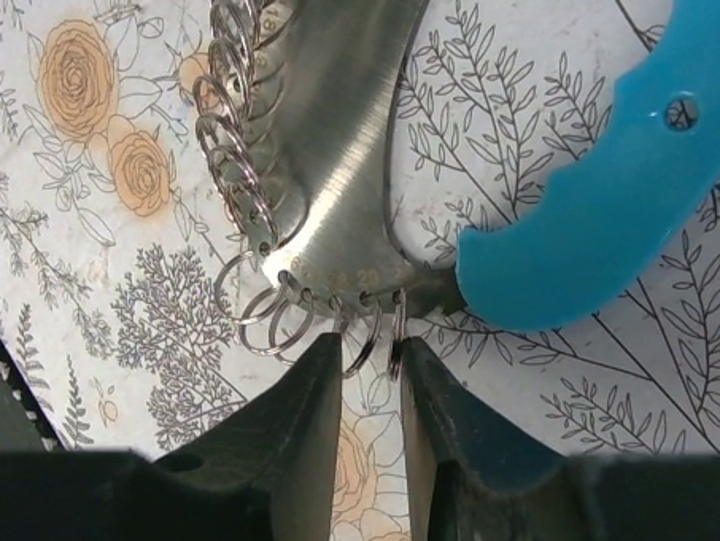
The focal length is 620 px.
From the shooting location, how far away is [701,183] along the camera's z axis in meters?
0.12

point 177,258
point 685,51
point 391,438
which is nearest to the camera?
point 685,51

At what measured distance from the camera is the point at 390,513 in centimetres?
17.2

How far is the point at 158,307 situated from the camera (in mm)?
205

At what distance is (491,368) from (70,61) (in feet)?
0.55

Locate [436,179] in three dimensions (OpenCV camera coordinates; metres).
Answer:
(0.018, -0.022, 0.148)

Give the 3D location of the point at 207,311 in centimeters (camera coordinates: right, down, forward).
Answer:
(-4.7, 1.3, 19.5)

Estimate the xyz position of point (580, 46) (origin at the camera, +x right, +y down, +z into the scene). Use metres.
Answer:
(0.046, -0.046, 0.127)

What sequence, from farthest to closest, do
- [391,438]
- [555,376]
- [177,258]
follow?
[177,258] → [391,438] → [555,376]

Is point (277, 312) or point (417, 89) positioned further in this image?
point (277, 312)

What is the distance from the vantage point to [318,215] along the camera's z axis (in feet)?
0.55

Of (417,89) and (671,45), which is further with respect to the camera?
(417,89)

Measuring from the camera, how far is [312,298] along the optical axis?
6.81 inches

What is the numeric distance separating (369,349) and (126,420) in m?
0.11

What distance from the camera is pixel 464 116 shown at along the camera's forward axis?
14.2 cm

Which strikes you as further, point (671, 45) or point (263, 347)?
point (263, 347)

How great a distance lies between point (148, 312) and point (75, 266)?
3.8cm

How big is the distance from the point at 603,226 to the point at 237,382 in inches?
4.66

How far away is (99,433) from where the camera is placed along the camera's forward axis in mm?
234

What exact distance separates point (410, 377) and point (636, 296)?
0.05 metres

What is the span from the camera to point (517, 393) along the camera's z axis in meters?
0.15

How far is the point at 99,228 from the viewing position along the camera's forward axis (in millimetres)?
213

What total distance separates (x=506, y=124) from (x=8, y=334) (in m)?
0.22
